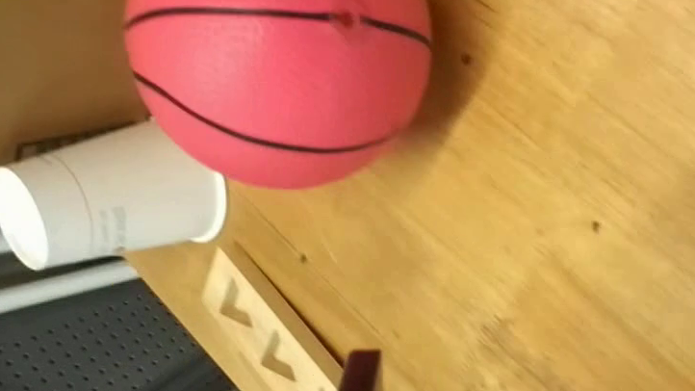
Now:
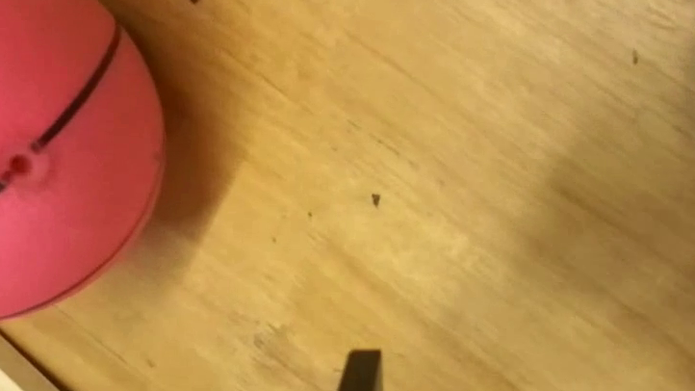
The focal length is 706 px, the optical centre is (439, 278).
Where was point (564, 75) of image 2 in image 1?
out of view
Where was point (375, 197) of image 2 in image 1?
[596, 224]
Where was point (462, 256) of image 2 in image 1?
[665, 278]
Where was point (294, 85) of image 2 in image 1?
[538, 130]
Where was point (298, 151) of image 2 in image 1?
[536, 182]
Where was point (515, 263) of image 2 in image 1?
out of view
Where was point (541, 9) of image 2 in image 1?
out of view
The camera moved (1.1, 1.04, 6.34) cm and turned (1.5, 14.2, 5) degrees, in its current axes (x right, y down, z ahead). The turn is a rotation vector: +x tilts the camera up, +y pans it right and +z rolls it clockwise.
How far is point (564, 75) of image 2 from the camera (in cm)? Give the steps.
In image 1: out of view, so can't triangulate
Estimated depth ≈ 20.4 cm
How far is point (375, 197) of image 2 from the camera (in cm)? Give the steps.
In image 1: (596, 224)
Lens distortion: small
Without the rotation = (596, 224) rotated by (-1.5, -14.2, -5) degrees = (414, 238)
Shift in y = 238 − 197 = 41 px
Pixels from centre = 238 − 278 = -40 px
Depth = (focal length × move down − pixels from centre × move ahead) ÷ shift = (706 × 1.04 − (-40) × 6.34) ÷ 41 = (734.24 − (-253.6)) ÷ 41 = 987.84 ÷ 41 = 24.1 cm
